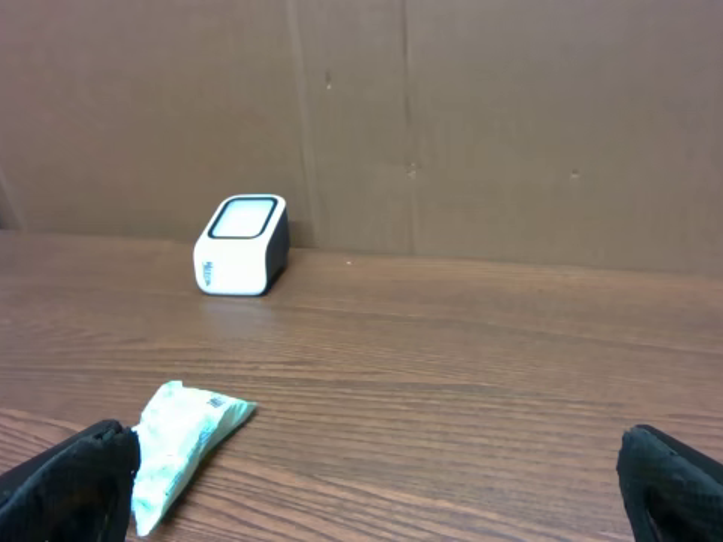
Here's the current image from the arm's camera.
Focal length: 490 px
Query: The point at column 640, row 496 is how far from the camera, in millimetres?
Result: 85 mm
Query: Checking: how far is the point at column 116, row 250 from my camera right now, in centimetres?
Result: 76.5 cm
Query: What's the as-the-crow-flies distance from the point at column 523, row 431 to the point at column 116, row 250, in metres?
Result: 0.661 m
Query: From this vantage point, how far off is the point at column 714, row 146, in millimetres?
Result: 488 mm
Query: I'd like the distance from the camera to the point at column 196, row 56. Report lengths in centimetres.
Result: 65.5 cm
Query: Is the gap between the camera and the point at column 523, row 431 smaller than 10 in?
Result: no
